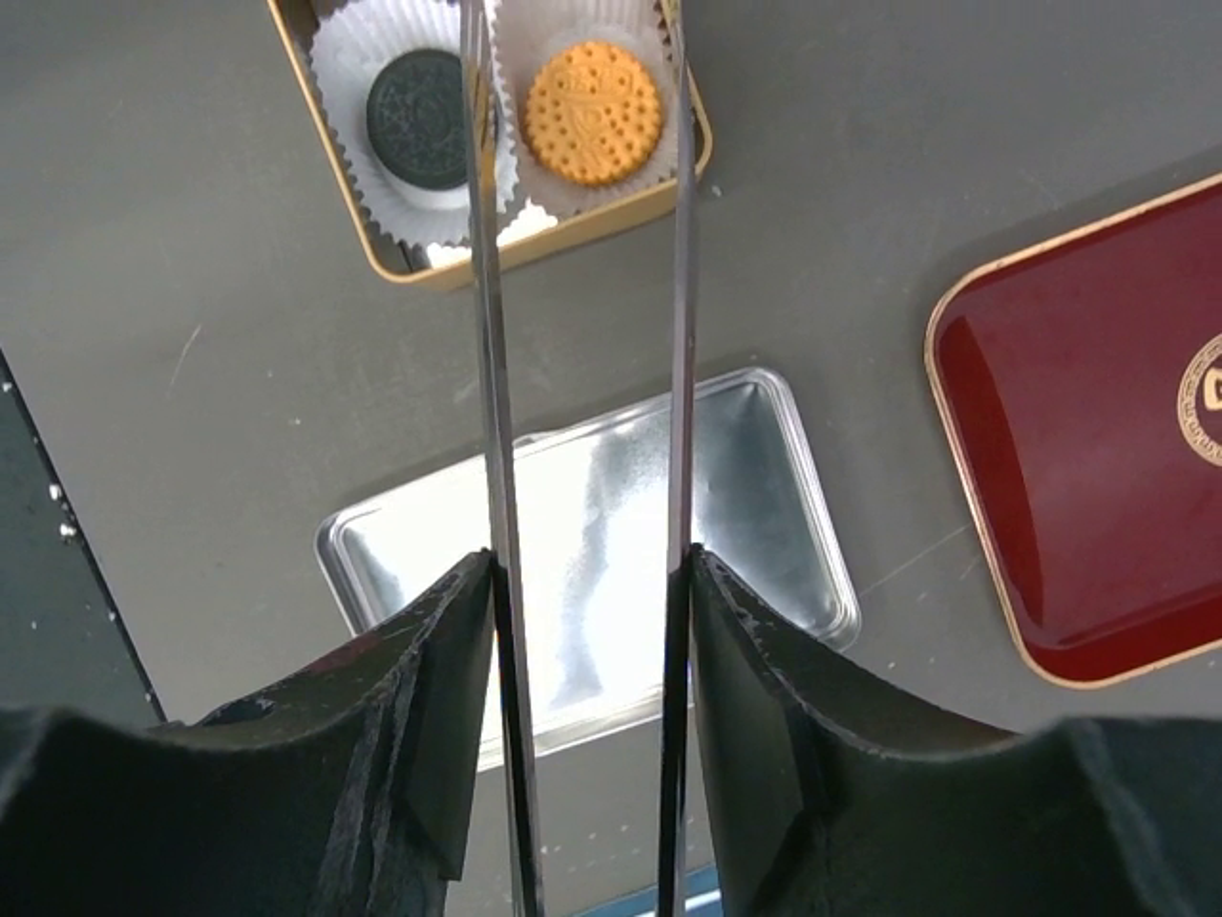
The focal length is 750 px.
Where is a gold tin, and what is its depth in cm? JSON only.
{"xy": [596, 218], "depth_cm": 24.2}
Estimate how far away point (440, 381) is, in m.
0.29
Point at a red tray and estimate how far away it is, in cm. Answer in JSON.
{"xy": [1108, 440], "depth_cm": 28.7}
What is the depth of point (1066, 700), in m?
0.31
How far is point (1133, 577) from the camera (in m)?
0.30
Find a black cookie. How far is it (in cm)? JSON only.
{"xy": [421, 115], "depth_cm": 25.7}
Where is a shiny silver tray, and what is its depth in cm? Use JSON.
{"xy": [766, 495], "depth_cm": 29.5}
